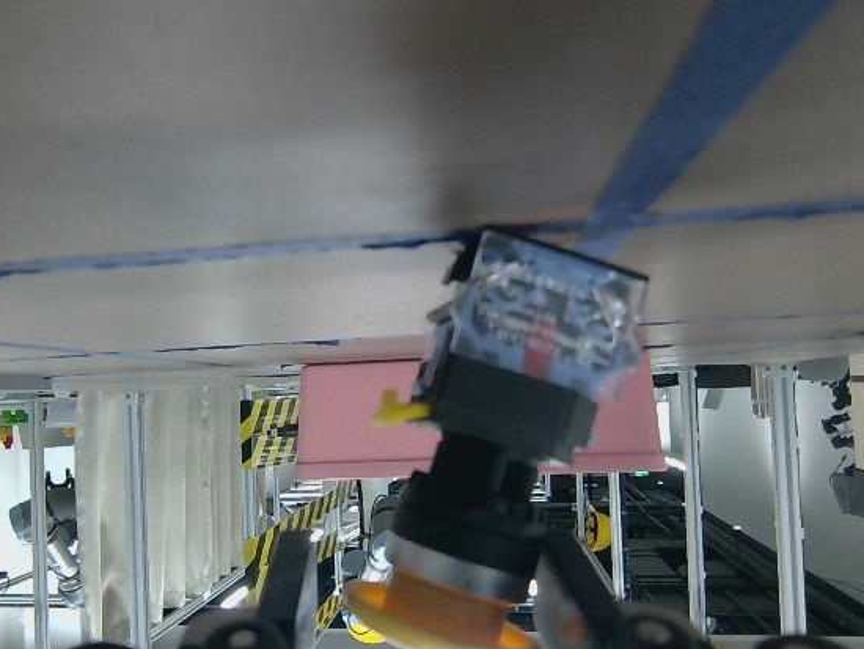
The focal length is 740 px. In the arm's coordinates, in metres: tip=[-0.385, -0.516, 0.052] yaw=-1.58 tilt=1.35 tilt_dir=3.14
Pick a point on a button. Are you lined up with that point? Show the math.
Button: at (453, 619)
Where the gripper would land if lowered straight down: (415, 255)
Gap right in the picture ≈ 0.004 m
Gap up in the picture ≈ 0.023 m, ignoring height (the point only appears below the landing spot because of the viewpoint)
Picture right, in the arm's axes = (cos(yaw), sin(yaw)) = (cos(-1.58), sin(-1.58)) = (-0.009, -1.000)
Picture up, in the arm's axes = (-sin(yaw), cos(yaw)) = (1.000, -0.009)
Move = gap right * picture right + gap up * picture up = 0.004 * (-0.009, -1.000) + 0.023 * (1.000, -0.009) = (0.023, -0.004) m
Target = tip + move = (-0.385, -0.516) + (0.023, -0.004) = (-0.362, -0.520) m
Distance to move = sqrt(0.023^2 + (-0.004)^2) = 0.023 m
Lined up (within 0.02 m)? 0.023 >= 0.02, so no
